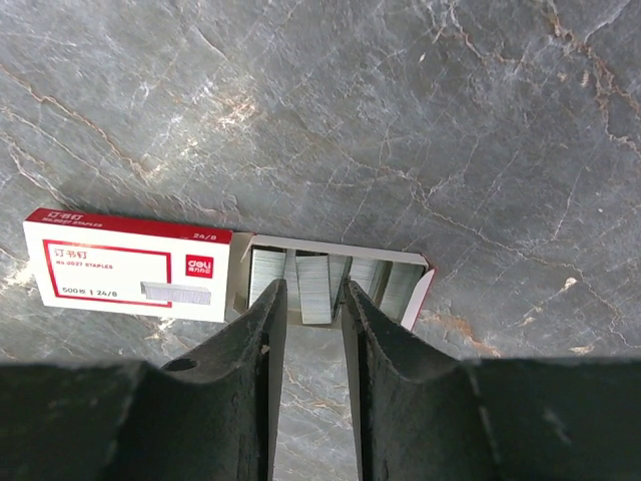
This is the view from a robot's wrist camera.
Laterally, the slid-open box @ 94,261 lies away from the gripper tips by 3.1 in left.
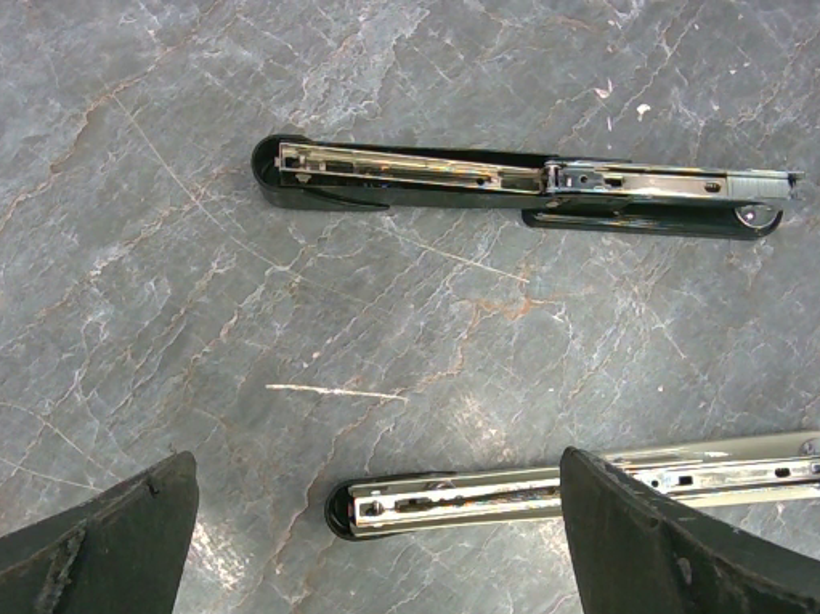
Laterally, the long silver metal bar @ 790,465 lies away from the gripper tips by 8.3 in right.
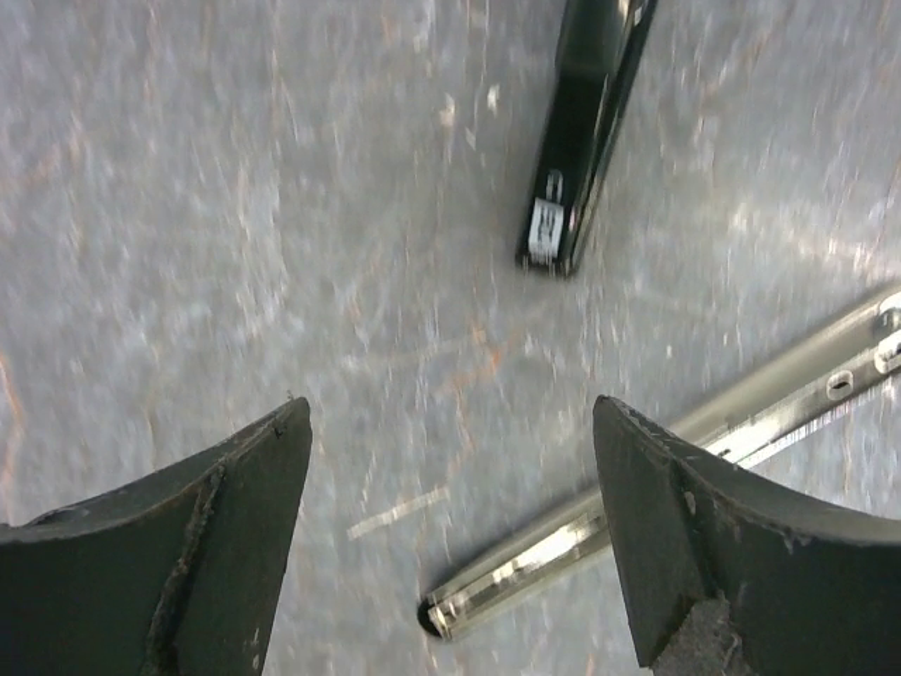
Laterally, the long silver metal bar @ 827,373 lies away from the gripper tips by 6.8 in right.
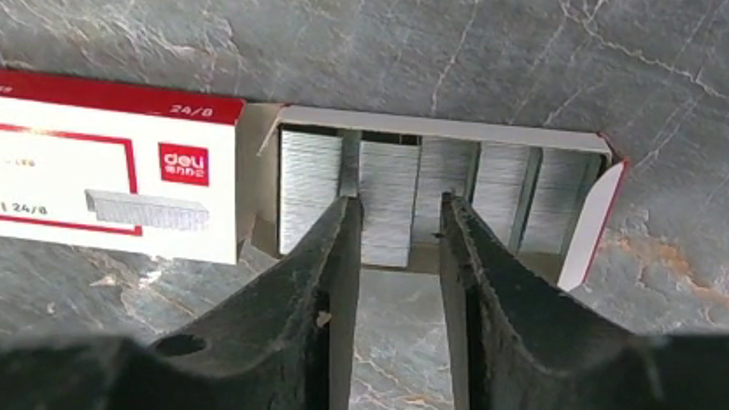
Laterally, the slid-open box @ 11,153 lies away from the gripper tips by 3.0 in left.
